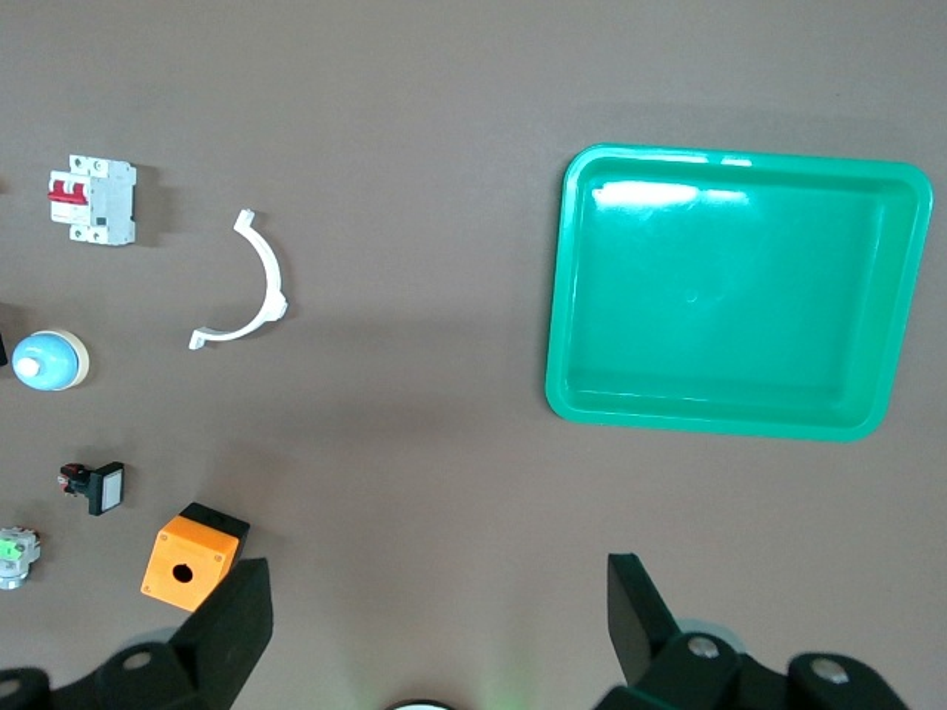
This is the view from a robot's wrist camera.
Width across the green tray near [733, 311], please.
33.0 centimeters
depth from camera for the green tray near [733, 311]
56.0 centimeters
